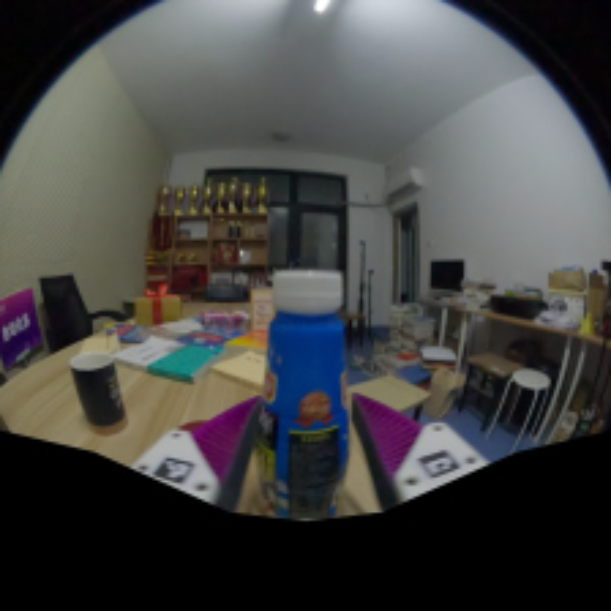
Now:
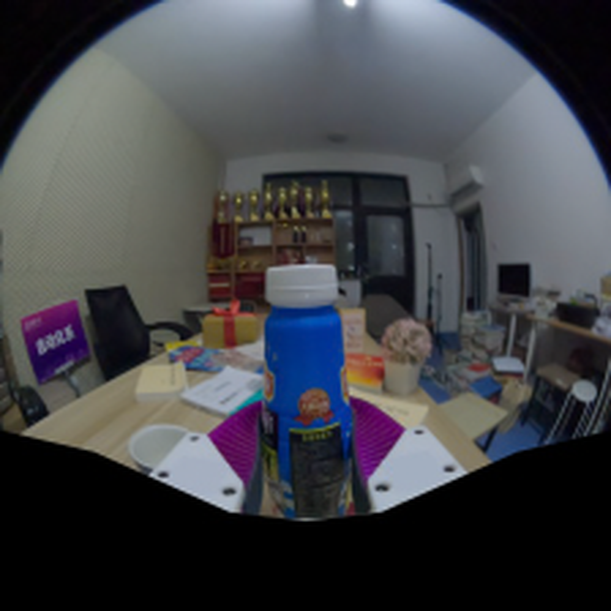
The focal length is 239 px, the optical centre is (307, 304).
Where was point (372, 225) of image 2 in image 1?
[307, 221]
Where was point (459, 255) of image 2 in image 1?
[393, 252]
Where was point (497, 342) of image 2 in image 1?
[427, 333]
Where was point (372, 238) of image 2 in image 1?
[306, 234]
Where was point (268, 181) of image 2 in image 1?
[210, 176]
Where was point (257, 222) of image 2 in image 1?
[196, 216]
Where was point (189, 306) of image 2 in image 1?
[128, 298]
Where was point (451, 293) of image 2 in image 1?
[383, 288]
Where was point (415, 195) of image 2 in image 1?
[353, 194]
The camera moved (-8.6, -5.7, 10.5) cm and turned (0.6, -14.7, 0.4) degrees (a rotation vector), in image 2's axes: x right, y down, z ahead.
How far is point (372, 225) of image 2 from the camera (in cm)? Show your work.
Match in image 1: (307, 221)
Lens distortion: small
With the camera's turn undone = (307, 221) rotated by (-0.6, 14.7, -0.4) degrees = (369, 221)
Parallax in y = 221 - 225 = -4 px, too small to triangulate
Depth: about 343.1 cm
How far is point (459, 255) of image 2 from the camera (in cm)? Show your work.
Match in image 1: (393, 252)
Lens distortion: too large to triangulate
Depth: about 331.8 cm
